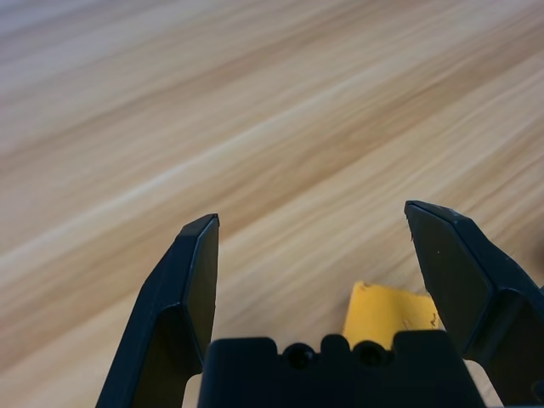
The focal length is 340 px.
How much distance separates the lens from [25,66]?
1.312ft

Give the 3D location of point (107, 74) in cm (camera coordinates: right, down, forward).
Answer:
(-18.6, -14.4, 36.9)

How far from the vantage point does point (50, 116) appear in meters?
0.33

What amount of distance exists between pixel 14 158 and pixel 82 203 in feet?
0.33

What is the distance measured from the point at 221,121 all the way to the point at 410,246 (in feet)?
0.64

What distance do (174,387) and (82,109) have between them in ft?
1.11

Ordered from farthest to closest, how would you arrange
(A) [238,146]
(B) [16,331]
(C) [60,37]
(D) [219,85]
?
(C) [60,37]
(D) [219,85]
(A) [238,146]
(B) [16,331]

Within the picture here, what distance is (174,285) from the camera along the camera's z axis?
8.1 centimetres

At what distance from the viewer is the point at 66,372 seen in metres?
0.18

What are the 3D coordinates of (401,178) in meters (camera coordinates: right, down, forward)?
(0.092, -0.019, 0.245)

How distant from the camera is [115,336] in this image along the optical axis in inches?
7.38

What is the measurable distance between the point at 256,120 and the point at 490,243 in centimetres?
24.6

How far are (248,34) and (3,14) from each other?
385 millimetres

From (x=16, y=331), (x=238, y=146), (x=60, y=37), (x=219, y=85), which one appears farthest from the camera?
(x=60, y=37)

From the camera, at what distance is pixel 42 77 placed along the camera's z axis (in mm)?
377

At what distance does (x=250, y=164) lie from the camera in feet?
0.88

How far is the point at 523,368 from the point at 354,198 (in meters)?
0.17

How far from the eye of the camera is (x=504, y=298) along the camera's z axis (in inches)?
2.88

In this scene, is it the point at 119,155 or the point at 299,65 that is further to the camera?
the point at 299,65

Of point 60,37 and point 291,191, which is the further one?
point 60,37

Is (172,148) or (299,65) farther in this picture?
(299,65)

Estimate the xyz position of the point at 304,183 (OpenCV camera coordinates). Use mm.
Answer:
(22, -16, 251)

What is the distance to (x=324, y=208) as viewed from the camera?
234 mm
